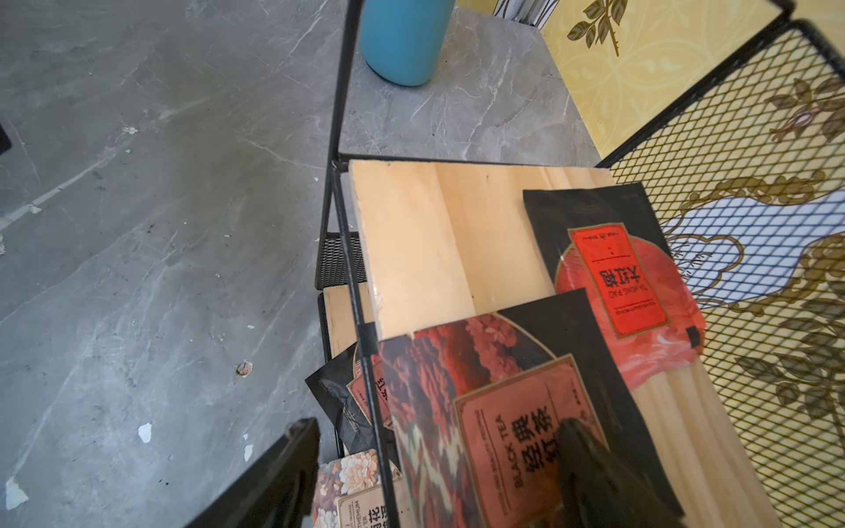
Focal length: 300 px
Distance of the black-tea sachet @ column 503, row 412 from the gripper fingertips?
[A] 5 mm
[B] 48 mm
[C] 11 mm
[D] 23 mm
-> D
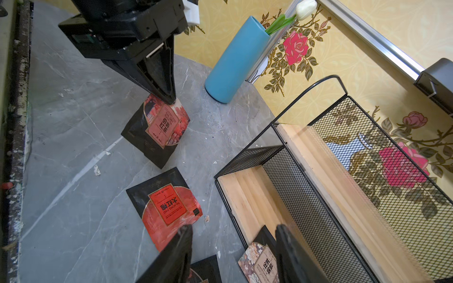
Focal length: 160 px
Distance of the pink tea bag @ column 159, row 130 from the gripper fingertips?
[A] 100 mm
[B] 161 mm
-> B
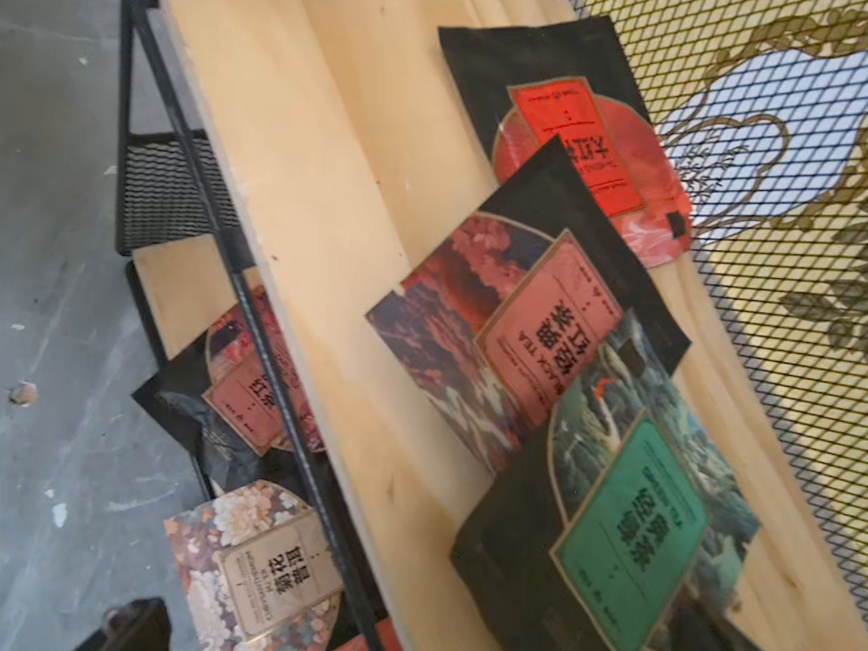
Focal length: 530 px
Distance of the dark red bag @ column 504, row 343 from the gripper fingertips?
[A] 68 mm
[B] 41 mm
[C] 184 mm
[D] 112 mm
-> A
